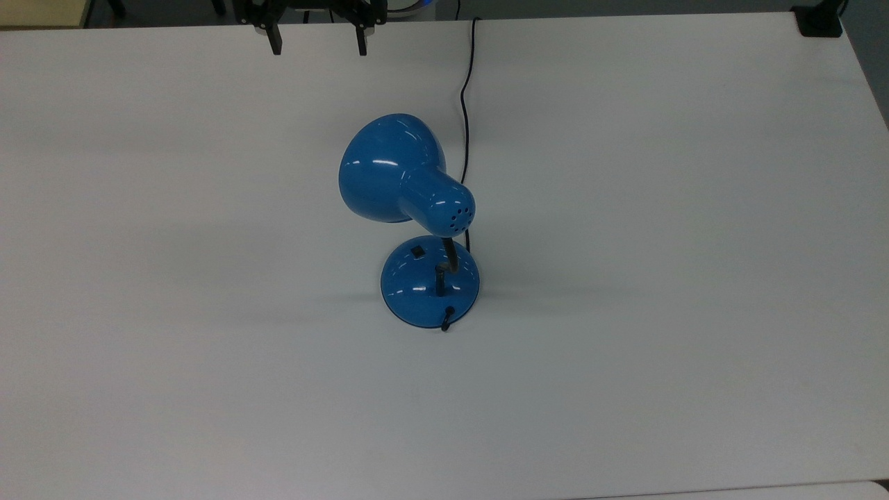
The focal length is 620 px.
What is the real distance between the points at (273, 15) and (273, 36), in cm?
3.5
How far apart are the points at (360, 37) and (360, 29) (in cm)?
1.0
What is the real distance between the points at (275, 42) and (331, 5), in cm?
8.8
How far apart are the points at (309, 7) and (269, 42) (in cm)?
6.7
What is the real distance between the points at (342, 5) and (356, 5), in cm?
3.4
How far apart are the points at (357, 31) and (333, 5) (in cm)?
4.3
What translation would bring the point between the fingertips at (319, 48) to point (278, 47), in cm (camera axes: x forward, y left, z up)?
-0.6, 4.3, -0.1
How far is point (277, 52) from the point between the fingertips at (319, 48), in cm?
4.5
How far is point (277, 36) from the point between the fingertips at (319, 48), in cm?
4.5
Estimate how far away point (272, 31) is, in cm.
64.3
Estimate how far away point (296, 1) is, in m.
0.606
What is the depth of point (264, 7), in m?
0.633
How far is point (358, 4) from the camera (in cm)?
63.2
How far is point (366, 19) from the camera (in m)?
0.632
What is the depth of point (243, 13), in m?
0.617
